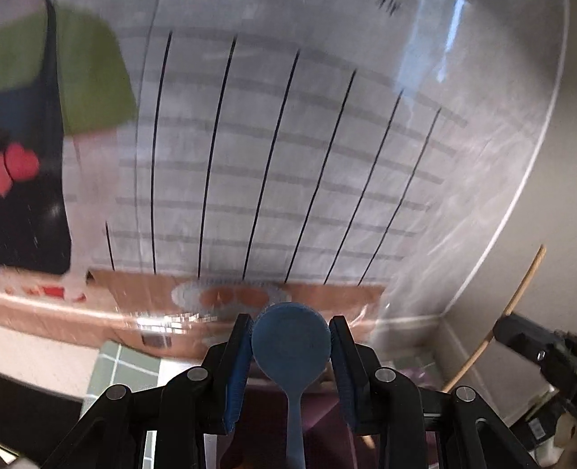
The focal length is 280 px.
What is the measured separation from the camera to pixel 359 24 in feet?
0.463

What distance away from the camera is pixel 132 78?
13.4 centimetres

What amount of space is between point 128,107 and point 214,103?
59mm

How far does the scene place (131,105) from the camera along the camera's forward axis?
0.144 meters

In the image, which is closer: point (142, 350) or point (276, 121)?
point (276, 121)

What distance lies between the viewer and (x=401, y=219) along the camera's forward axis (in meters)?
0.243

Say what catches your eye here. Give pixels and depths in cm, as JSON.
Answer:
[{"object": "dark maroon holder", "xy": [325, 413], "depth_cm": 17.3}, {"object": "wall poster", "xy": [289, 149], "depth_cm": 18.7}, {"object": "chopstick", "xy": [508, 310], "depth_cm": 13.3}, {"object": "green tiled mat", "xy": [124, 373], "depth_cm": 22.2}, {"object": "blue plastic spoon", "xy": [291, 346], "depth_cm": 10.9}]

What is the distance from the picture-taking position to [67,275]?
0.201 meters

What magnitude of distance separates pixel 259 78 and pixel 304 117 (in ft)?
0.133

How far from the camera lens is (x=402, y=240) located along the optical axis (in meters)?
0.258

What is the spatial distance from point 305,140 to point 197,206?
92 mm

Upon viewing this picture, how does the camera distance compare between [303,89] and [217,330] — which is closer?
[303,89]

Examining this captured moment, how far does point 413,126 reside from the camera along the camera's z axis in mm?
192

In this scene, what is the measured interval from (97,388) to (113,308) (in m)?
0.088

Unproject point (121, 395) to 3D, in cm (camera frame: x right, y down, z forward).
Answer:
(-5.1, 4.8, 6.2)

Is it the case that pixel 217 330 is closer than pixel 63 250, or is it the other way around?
pixel 63 250

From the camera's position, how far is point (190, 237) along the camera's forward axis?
21.0 centimetres

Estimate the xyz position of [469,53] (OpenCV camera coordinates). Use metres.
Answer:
(0.151, -0.156, 0.156)
